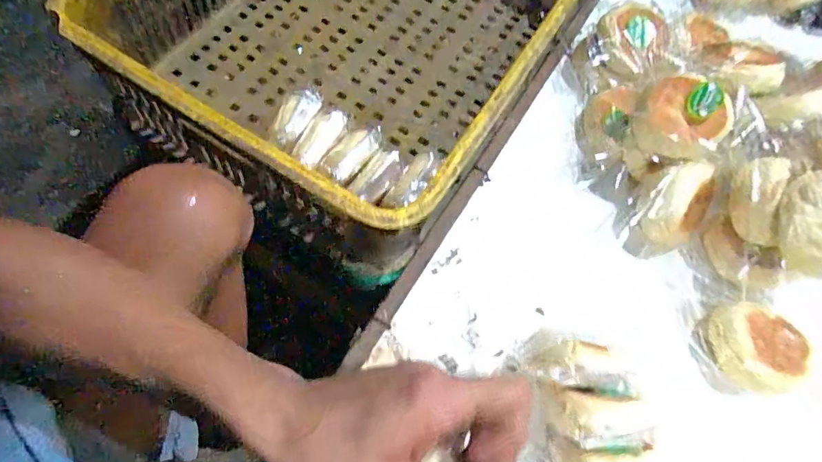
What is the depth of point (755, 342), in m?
0.45
